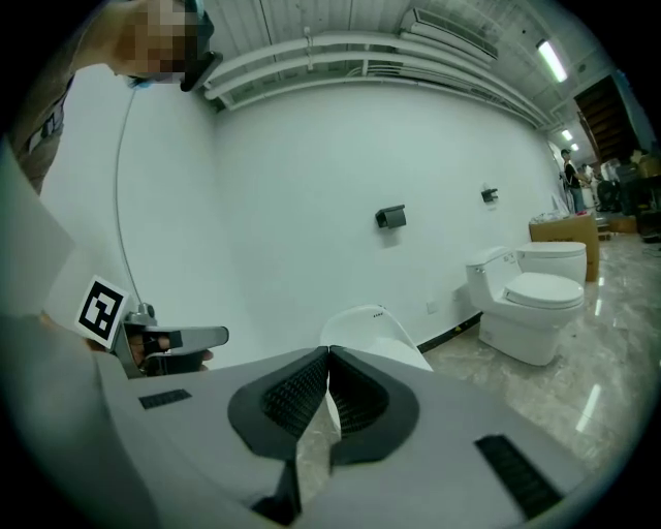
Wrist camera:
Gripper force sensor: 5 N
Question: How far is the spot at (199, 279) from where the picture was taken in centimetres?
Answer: 67.1 cm.

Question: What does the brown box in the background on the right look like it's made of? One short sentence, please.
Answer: It seems to be made of cardboard.

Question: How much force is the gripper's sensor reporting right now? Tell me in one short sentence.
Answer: The gripper force sensor reads 5 N.

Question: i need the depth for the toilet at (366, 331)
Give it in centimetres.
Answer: 68.9 cm.

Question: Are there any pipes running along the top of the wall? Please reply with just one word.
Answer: Yes

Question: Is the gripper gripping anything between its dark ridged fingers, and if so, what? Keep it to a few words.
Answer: Nothing, it looks empty.

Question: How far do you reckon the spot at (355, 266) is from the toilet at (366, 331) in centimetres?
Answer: 42.4 cm.

